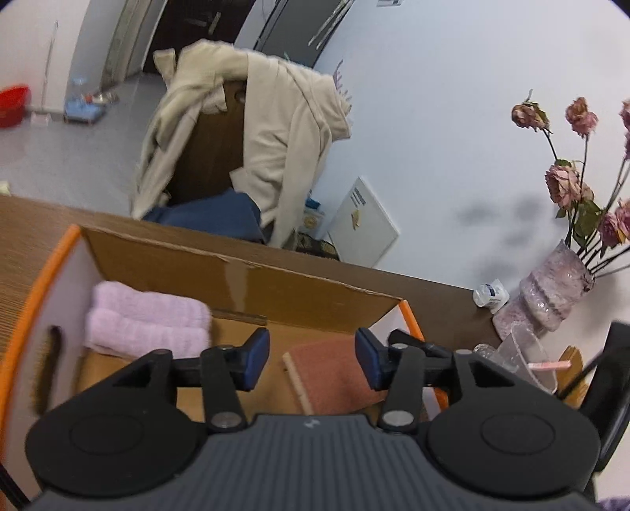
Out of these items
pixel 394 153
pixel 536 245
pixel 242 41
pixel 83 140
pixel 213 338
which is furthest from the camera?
pixel 242 41

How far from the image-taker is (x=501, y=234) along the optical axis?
26.27 inches

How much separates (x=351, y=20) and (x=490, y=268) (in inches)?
86.94

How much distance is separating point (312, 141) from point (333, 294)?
61.2cm

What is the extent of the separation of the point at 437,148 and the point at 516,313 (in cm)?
66.0

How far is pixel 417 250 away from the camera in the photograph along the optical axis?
938 millimetres

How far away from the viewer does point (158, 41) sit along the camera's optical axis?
2.742 meters

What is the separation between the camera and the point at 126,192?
4.539 ft

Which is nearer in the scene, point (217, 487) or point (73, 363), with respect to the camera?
point (217, 487)

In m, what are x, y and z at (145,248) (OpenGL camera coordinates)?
(-0.136, 0.011, -0.209)

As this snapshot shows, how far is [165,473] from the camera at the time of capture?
0.126 ft

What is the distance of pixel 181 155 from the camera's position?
70.5cm

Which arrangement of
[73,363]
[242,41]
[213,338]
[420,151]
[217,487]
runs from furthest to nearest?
[242,41] > [420,151] > [213,338] > [73,363] > [217,487]

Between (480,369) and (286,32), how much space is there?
9.064 feet

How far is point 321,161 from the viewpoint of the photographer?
826mm

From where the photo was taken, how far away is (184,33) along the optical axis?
2.777 m

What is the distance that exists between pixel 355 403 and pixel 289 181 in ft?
2.211

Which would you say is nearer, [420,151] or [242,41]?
[420,151]

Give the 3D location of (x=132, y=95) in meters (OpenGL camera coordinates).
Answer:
(-1.968, 1.807, -2.340)

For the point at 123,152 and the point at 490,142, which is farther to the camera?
the point at 123,152

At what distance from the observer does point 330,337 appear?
31.0cm

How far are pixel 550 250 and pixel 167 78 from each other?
1072mm

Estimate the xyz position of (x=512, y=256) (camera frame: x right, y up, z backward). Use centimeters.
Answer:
(50.7, 1.6, -62.9)
